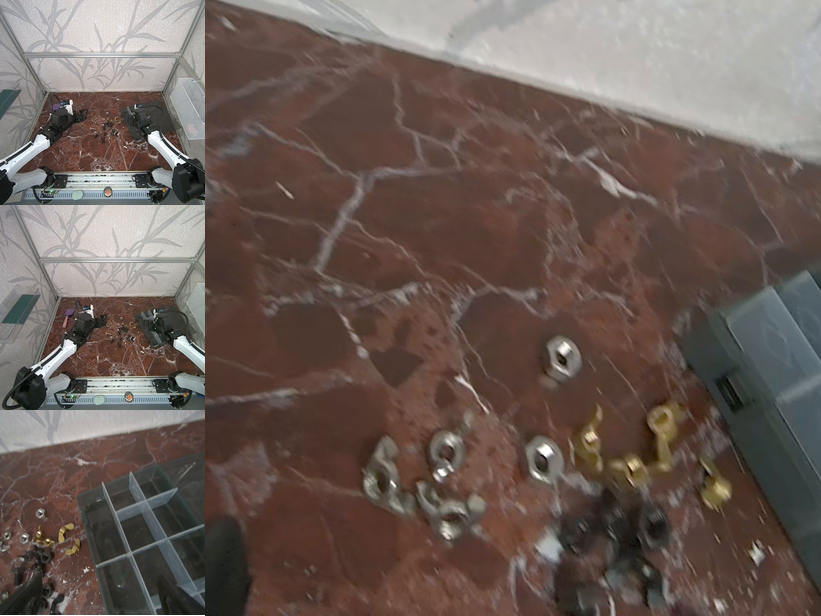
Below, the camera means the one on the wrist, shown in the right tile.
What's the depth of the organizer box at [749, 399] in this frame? 41.4 cm
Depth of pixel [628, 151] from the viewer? 55.1 cm
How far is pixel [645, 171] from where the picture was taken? 55.0 cm
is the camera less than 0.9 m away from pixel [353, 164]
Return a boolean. true
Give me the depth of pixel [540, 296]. 42.2 cm
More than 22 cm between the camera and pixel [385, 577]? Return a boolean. true
